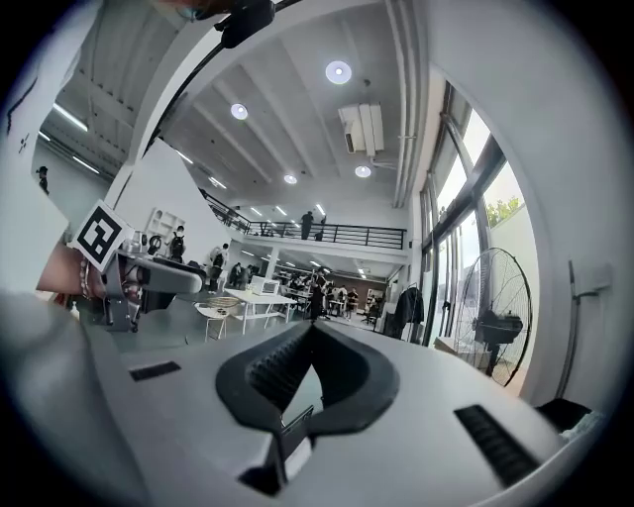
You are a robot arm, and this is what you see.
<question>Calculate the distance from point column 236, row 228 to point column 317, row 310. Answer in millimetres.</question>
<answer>Looks like 5438 mm.</answer>
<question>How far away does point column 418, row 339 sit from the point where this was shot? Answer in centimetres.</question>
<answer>Its depth is about 287.6 cm.</answer>
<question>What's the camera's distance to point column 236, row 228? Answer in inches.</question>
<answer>Roughly 272.6 in from the viewpoint.</answer>
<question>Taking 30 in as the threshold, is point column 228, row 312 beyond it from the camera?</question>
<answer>Yes.</answer>
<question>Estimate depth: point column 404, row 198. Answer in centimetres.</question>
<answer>I'd estimate 516.4 cm.</answer>
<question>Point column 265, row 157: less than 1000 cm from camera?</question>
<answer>Yes.</answer>
